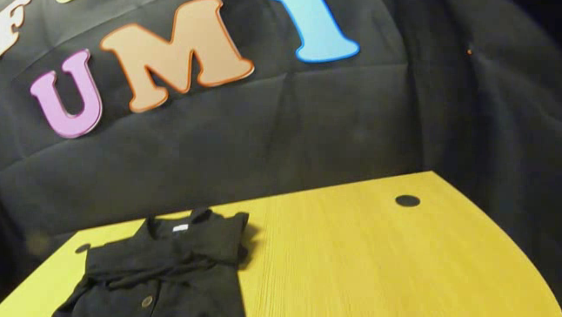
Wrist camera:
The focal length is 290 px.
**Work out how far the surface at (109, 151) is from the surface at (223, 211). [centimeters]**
43.4

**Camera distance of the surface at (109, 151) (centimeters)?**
79.0

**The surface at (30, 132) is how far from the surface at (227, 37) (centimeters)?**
78.8

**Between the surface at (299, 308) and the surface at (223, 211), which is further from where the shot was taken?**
surface at (223, 211)

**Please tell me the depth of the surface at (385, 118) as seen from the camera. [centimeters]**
74.7

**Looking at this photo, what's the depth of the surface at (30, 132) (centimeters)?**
77.0

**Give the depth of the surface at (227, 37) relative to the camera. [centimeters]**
71.8

